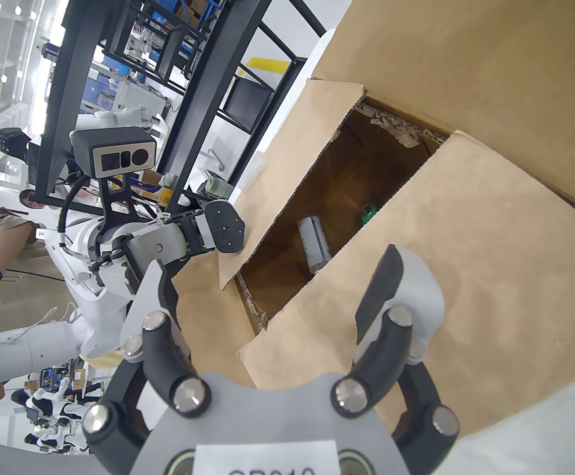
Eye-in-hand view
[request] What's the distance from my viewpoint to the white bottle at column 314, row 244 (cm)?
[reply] About 34.1 centimetres.
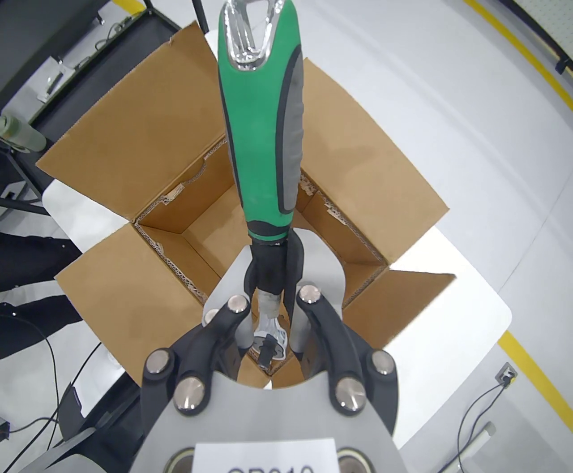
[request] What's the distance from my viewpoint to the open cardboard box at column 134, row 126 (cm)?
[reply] About 24.2 centimetres.
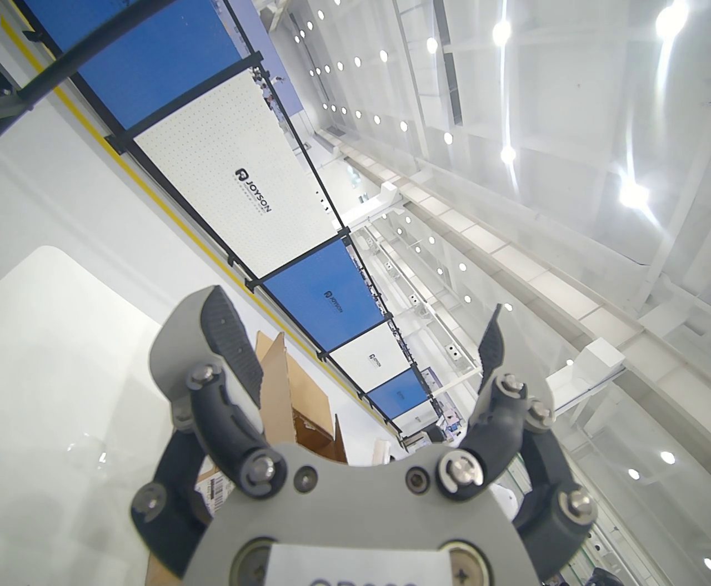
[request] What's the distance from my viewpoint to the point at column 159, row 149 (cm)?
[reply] About 187.6 centimetres.
